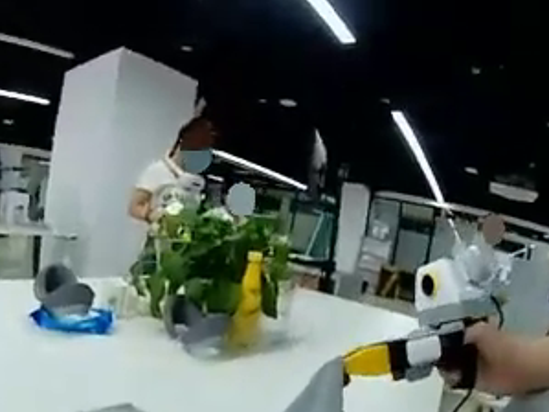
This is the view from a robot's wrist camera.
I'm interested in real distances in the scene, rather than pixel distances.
distance from the spot at <336, 179> to the spot at <206, 19> is roughly 1.90 m
The camera sees the spot at <28, 45> at a depth of 3.24 m.
The direct distance between the spot at <28, 45> and the spot at <237, 286> works out to 3.90 m.
Measured in 3D, the distance from the spot at <2, 8> to the spot at <19, 34> is 0.51 m.
The spot at <118, 212> has a depth from the camera of 3.37 m.
